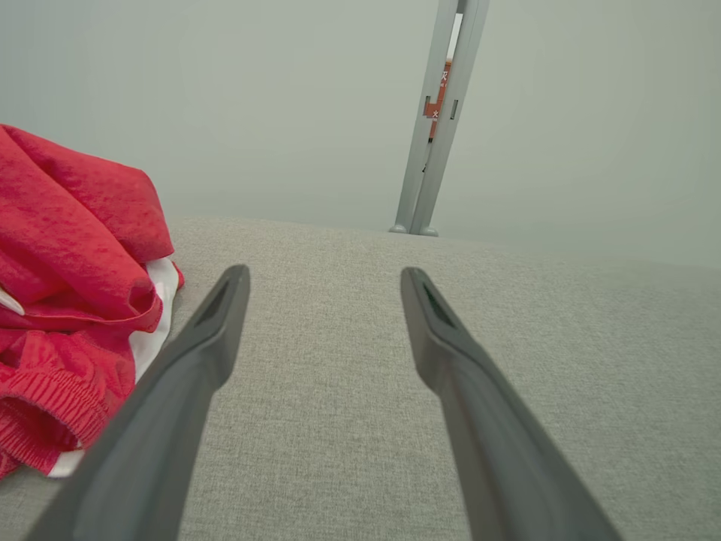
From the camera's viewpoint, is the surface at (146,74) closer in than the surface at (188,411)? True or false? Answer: False
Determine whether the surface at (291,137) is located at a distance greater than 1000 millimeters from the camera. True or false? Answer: False
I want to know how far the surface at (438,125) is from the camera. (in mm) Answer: About 707 millimeters
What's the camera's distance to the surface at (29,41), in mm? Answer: About 549 millimeters
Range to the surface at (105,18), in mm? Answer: About 548 millimeters
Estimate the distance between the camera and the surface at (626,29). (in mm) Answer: About 644 millimeters
